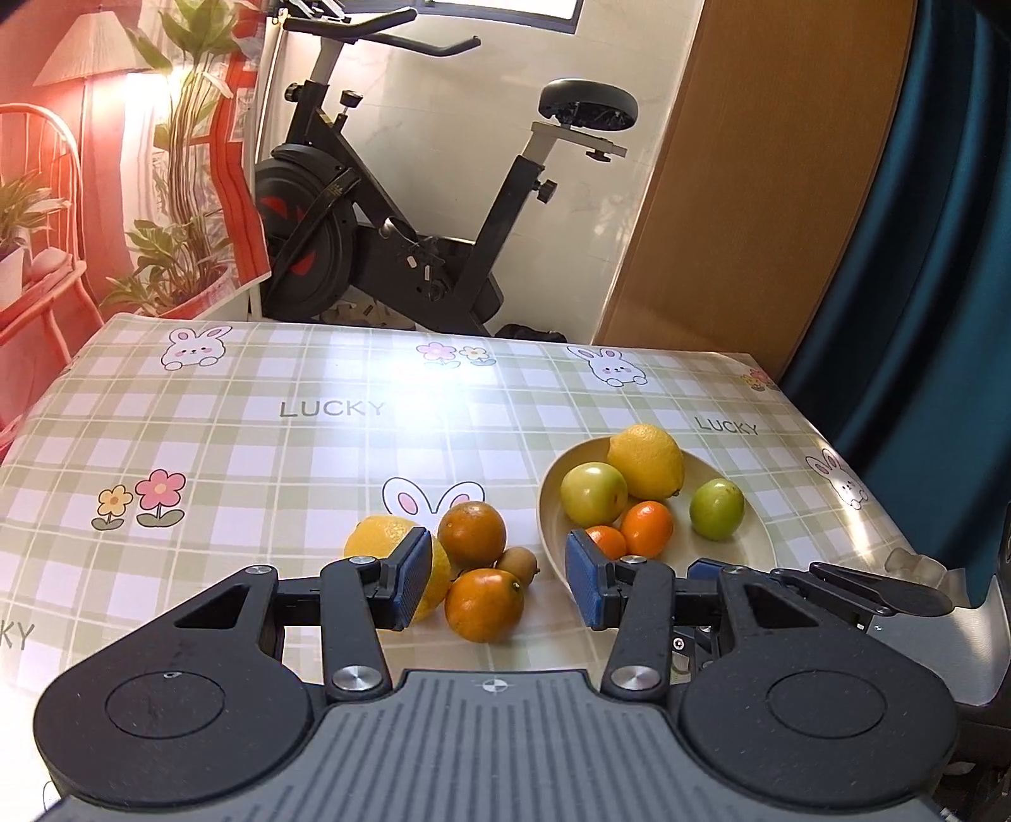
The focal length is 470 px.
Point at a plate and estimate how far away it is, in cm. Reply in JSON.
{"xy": [749, 546], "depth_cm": 33.0}
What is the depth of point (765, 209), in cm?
52.9
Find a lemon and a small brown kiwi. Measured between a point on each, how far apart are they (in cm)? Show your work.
Lemon: at (647, 454), depth ≈ 33.3 cm
Small brown kiwi: at (517, 560), depth ≈ 27.8 cm
Gap across the image ≈ 11.5 cm
Depth gap = 33.3 - 27.8 = 5.5 cm
Distance = √(gap across the image² + depth gap²) = √(11.5² + 5.5²) = 12.7 cm
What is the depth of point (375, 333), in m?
0.486
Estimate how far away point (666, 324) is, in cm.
68.8
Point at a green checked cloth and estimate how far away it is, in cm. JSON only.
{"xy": [187, 452], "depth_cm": 30.5}
